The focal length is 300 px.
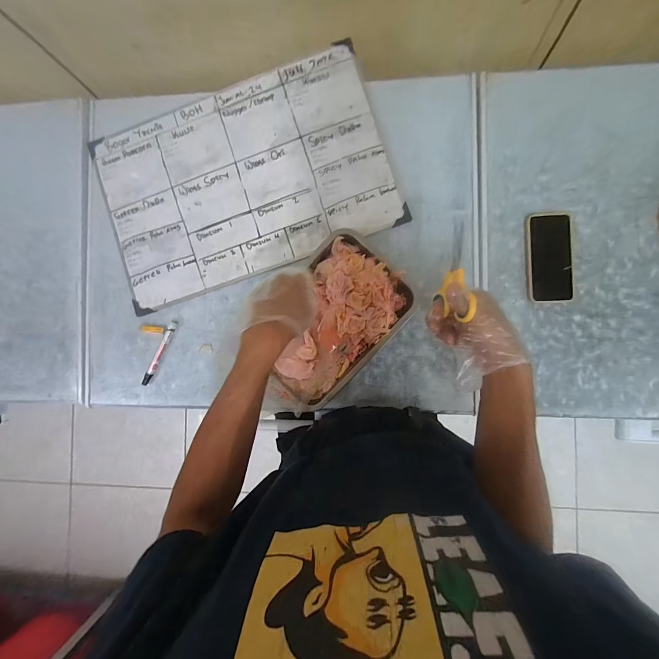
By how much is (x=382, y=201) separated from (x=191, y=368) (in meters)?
0.515

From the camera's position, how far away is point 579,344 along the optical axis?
1.872 feet

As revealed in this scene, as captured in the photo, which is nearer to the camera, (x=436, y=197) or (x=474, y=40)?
(x=436, y=197)

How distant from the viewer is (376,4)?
2.145 ft

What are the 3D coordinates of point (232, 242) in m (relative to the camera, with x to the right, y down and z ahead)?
(-0.199, -0.177, 0.622)

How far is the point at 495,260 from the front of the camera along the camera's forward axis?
23.11 inches

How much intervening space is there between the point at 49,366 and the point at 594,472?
1.950m

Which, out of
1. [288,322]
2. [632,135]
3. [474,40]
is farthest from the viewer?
[474,40]

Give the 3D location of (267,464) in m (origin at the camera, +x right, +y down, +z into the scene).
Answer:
(-0.120, 0.261, 0.590)

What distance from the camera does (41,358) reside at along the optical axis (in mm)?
668

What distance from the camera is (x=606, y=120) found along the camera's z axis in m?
0.572

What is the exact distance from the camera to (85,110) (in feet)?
2.223

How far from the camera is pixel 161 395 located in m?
0.645

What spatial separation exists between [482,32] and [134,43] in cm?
90.5

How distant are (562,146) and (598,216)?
0.151 m

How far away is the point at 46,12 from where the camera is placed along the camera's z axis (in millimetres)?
698

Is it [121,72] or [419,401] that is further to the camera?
[121,72]

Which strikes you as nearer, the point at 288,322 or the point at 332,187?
the point at 288,322

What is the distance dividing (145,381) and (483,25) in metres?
1.074

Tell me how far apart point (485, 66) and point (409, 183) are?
47.1cm

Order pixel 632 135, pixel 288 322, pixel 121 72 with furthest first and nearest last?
pixel 121 72
pixel 632 135
pixel 288 322

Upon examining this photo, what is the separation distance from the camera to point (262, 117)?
62.9 cm

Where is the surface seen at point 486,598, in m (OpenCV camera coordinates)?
(0.093, 0.160, 0.181)
